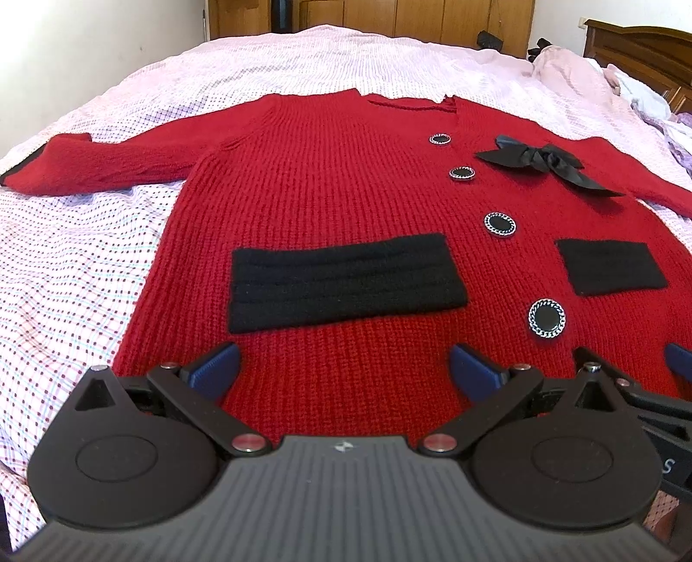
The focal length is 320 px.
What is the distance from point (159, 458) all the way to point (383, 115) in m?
0.40

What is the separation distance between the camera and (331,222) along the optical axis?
0.667 feet

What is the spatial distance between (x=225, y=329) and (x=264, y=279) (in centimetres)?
3.4

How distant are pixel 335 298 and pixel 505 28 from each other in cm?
309.1

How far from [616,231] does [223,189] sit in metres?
0.34

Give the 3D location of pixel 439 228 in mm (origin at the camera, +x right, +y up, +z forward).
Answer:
(60, 31, 200)

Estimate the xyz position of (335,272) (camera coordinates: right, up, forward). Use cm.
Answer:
(-0.5, 0.2, 17.2)

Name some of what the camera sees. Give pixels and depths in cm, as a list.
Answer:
- black bow [545,162]: 29.5 cm
- cardigan [346,208]: 21.2 cm

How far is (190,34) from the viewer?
89.89 inches

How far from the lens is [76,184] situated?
23.1 cm

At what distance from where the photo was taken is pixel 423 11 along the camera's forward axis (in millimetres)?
1950

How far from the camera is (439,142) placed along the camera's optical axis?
0.31 metres

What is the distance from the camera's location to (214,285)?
16.7 cm

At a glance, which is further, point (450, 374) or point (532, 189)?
point (532, 189)

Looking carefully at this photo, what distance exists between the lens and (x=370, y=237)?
7.58 inches

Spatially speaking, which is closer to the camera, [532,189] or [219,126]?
[532,189]

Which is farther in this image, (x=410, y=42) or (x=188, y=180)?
(x=410, y=42)

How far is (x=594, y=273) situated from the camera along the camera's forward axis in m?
0.17
